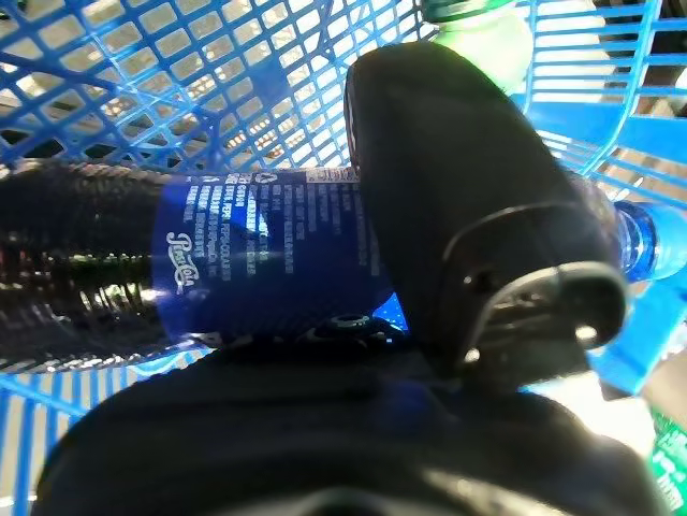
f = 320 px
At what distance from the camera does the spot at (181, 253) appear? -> about 7.8 cm
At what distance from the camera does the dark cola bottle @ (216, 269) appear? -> about 7.8 cm
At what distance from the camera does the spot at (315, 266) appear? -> about 7.9 cm
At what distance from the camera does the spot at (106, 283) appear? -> about 7.7 cm
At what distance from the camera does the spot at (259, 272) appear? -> about 7.9 cm
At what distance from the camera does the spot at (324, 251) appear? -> about 7.9 cm
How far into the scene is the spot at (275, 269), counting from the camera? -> about 7.9 cm
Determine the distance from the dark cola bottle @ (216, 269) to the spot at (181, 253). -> about 0.9 cm
